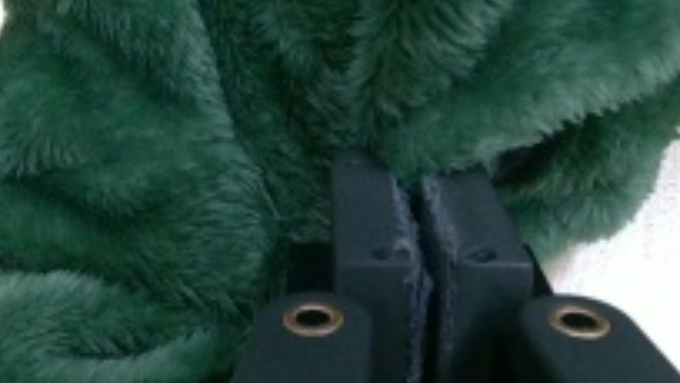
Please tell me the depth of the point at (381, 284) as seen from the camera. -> Estimated at 0.079 meters.
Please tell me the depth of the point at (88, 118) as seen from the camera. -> Estimated at 0.093 meters.
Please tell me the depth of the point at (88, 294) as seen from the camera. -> Estimated at 0.094 meters.
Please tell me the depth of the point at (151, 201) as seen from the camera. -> Estimated at 0.094 meters.
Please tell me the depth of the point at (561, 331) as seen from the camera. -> Estimated at 0.070 meters.
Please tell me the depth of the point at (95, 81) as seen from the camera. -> Estimated at 0.093 meters.
